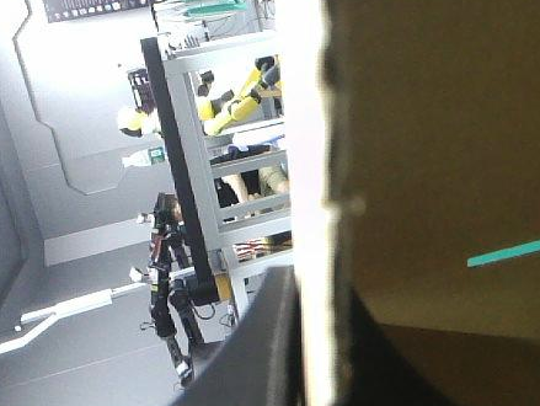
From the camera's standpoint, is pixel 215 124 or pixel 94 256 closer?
pixel 215 124

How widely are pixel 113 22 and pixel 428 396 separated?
5.373m

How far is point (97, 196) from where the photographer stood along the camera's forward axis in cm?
556.7

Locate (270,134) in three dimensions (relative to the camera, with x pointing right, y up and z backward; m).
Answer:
(0.000, 0.402, -3.556)

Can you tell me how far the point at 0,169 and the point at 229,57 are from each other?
395.2cm

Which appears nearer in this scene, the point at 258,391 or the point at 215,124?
the point at 258,391

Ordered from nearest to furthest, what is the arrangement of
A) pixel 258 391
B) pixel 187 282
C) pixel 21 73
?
pixel 258 391 < pixel 187 282 < pixel 21 73

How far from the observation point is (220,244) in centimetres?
193.6

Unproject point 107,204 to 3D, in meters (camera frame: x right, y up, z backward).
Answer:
(-1.460, -0.009, -5.609)

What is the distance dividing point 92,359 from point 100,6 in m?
2.766

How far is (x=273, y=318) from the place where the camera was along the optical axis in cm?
9.6

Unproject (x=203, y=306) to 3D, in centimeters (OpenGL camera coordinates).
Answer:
(-21.8, -34.1, -206.7)

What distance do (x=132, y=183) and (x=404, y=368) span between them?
221.89 inches

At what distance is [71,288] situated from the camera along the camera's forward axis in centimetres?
523.0

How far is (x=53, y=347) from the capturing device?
449.0 cm

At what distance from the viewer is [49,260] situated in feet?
18.652

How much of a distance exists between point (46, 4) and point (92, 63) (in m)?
0.576

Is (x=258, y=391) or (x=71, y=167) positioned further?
(x=71, y=167)

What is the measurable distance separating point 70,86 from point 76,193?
96.1cm

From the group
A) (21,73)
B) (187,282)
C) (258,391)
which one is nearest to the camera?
(258,391)

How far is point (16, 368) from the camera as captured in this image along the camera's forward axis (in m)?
4.336

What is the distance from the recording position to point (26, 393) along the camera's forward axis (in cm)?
410.3

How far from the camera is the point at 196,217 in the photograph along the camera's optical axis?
1.856 meters
